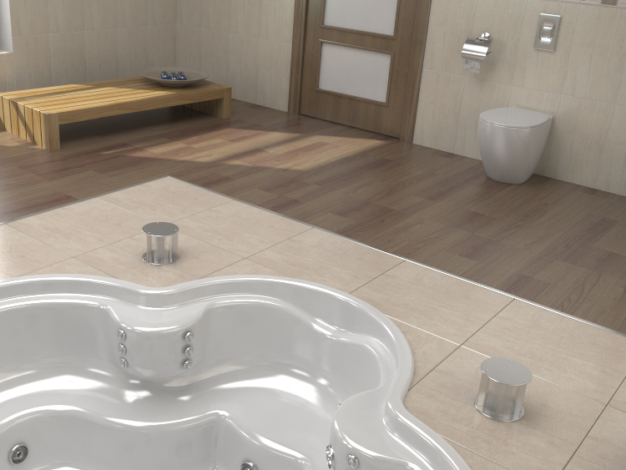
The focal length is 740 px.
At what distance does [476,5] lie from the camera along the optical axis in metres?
4.50

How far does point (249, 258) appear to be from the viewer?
314 cm

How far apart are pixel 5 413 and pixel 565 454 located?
1.92 metres

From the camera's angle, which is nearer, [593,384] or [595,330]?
[593,384]

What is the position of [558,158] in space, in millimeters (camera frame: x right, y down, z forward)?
(1463, -458, 4467)

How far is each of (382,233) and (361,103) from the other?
1914 millimetres

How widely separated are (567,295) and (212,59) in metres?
3.77

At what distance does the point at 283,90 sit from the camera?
18.2 ft

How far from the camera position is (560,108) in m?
4.38

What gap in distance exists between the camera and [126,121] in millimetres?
5009

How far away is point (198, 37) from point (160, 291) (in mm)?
3651

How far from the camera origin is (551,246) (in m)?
3.52

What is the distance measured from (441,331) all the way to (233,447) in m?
0.88

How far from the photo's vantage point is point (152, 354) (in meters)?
2.67

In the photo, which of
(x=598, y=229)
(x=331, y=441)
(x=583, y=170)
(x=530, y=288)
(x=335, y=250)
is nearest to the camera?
(x=331, y=441)

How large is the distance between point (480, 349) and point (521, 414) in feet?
1.22

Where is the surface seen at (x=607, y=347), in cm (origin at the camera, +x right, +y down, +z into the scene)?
(105, 40, 268)

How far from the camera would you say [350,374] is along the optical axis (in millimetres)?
2814

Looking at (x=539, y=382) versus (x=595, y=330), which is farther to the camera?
(x=595, y=330)

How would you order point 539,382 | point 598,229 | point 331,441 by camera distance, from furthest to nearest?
point 598,229, point 539,382, point 331,441

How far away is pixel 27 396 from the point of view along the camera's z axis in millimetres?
2768

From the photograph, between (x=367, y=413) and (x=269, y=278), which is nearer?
(x=367, y=413)

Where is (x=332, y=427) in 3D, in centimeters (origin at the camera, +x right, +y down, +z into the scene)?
(6, 58, 224)
